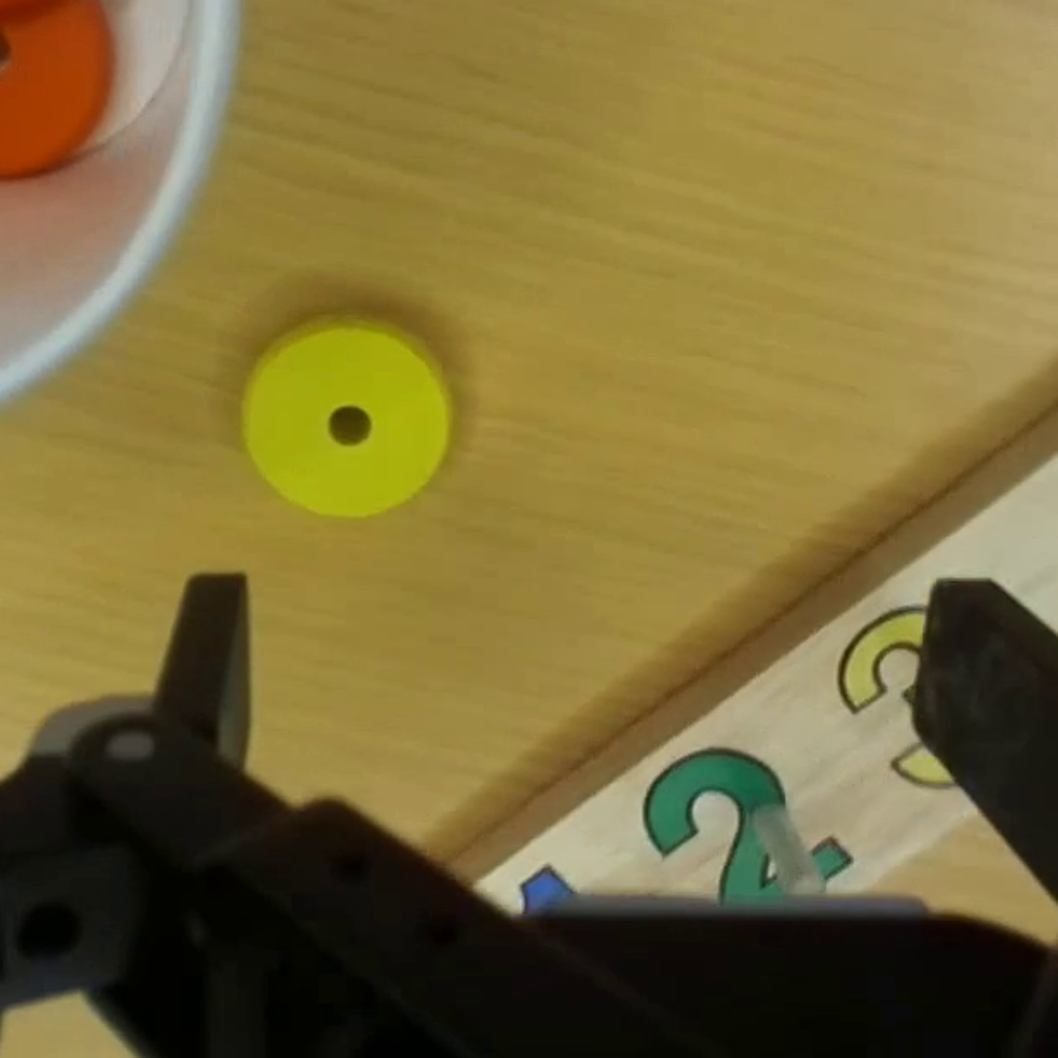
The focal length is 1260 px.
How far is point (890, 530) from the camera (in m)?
0.239
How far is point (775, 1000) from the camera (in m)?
0.087
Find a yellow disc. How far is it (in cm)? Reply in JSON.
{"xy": [350, 408], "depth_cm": 22.4}
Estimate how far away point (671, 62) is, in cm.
21.1
